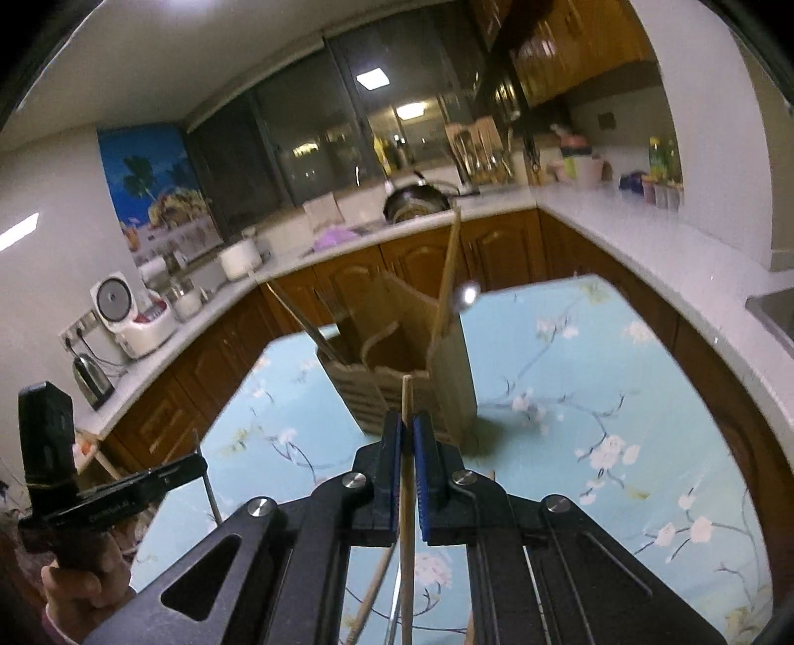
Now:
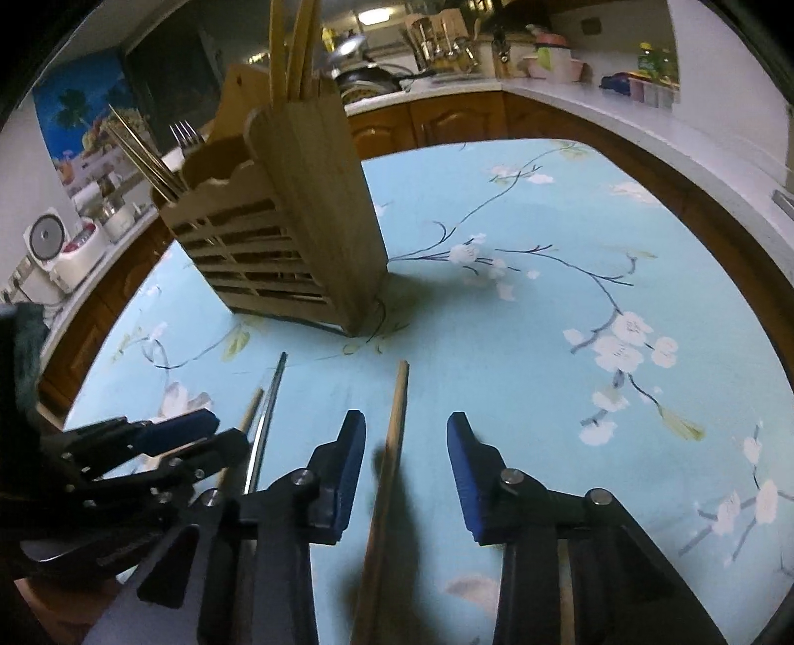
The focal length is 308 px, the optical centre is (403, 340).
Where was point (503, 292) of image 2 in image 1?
[544, 430]
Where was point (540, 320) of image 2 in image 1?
[562, 445]
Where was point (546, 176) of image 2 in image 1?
[574, 329]
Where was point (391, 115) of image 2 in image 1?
[442, 236]
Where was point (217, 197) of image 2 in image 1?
[390, 380]
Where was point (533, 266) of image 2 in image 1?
[561, 412]
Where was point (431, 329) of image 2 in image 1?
[505, 452]
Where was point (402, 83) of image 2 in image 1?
[450, 202]
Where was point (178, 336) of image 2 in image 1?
[312, 443]
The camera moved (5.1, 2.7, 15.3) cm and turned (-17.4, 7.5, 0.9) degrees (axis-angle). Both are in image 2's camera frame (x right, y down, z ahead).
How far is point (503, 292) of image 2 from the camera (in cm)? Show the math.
In image 1: (544, 430)
Lens distortion: too large to triangulate
Depth ≈ 17.6 cm
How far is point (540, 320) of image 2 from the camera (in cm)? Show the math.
In image 1: (562, 445)
Lens distortion: too large to triangulate
Depth ≈ 15.7 cm
